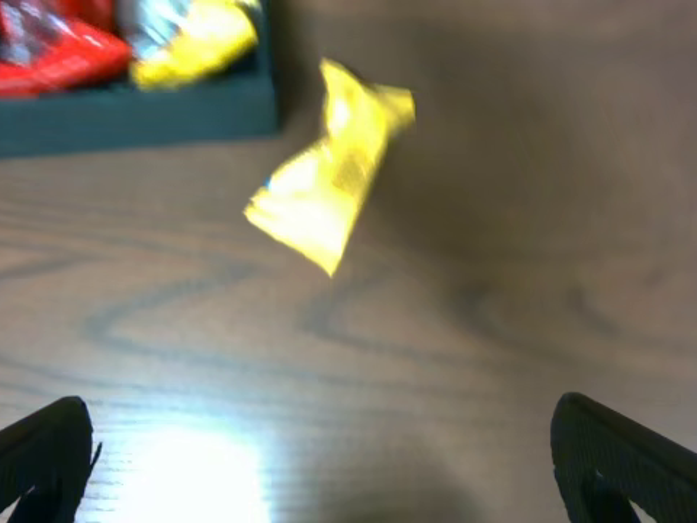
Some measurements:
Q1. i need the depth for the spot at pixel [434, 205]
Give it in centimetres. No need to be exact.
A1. 32cm

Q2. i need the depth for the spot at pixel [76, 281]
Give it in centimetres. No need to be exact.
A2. 29cm

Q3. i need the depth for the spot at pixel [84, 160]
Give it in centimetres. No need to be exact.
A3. 30cm

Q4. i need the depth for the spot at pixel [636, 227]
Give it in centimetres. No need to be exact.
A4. 33cm

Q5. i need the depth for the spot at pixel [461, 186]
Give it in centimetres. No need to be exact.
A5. 32cm

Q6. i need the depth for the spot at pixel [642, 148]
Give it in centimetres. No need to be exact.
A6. 34cm

